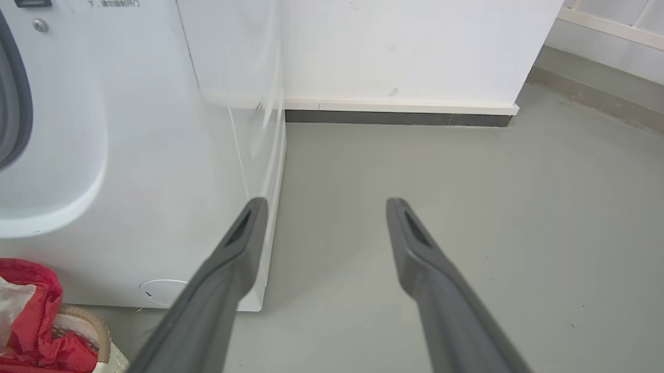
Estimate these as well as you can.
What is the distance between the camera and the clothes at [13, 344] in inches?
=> 13.6 inches
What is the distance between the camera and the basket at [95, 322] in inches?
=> 13.4 inches
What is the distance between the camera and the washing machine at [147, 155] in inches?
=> 9.6 inches
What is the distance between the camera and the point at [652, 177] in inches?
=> 31.6 inches
